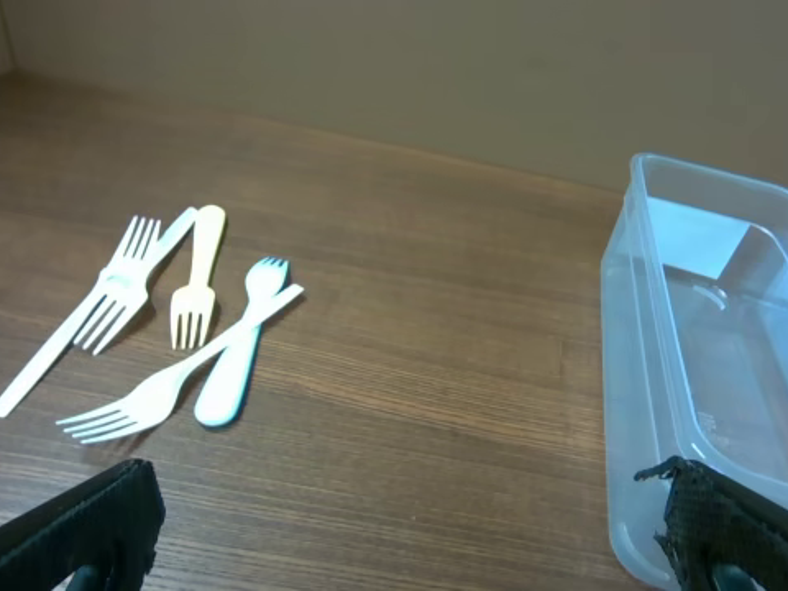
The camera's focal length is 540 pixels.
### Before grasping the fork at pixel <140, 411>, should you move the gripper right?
no

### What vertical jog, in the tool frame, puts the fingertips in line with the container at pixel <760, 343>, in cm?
14.3 cm down

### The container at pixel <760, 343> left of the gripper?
no

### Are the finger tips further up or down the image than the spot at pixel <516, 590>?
up

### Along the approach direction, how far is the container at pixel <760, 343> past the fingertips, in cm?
28.5 cm

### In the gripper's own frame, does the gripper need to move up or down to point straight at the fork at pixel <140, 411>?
down

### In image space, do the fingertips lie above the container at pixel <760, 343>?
no

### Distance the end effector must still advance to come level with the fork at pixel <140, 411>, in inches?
6.0 in

